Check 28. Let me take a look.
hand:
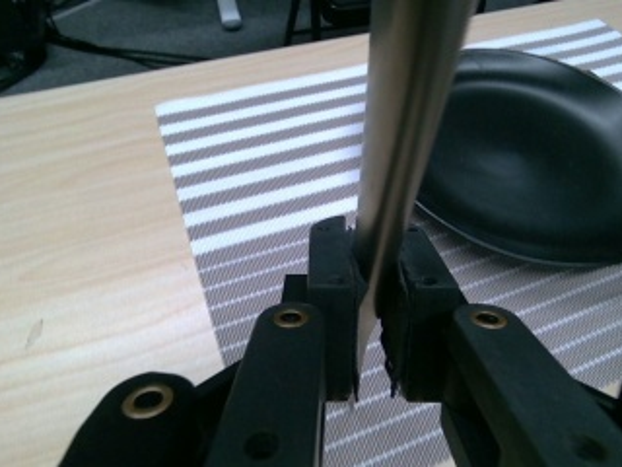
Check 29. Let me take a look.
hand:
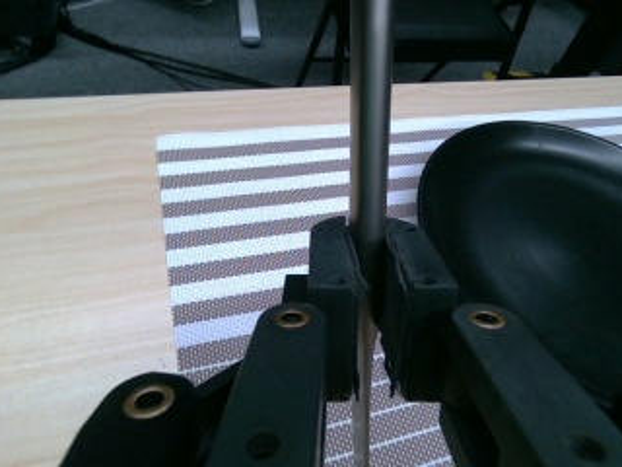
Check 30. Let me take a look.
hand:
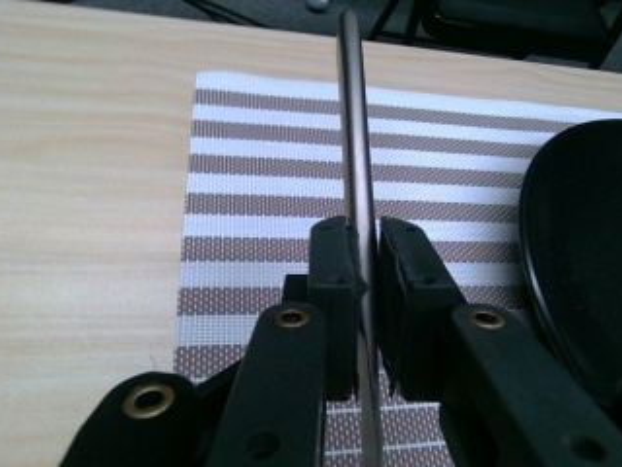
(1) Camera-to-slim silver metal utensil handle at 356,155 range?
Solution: 11.4 cm
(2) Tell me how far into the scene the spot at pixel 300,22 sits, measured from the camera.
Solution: 137.3 cm
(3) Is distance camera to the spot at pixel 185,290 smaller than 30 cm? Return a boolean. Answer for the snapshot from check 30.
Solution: True
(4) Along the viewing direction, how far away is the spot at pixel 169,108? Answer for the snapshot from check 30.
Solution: 21.2 cm
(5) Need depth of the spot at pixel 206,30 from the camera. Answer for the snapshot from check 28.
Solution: 154.4 cm
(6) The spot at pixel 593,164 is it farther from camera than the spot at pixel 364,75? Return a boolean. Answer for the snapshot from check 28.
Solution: False
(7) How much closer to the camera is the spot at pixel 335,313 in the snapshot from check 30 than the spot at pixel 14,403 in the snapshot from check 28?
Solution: 13.3 cm
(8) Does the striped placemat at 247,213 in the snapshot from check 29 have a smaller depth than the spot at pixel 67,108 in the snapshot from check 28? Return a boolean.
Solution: True
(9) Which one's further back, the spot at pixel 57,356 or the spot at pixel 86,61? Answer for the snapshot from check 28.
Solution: The spot at pixel 86,61
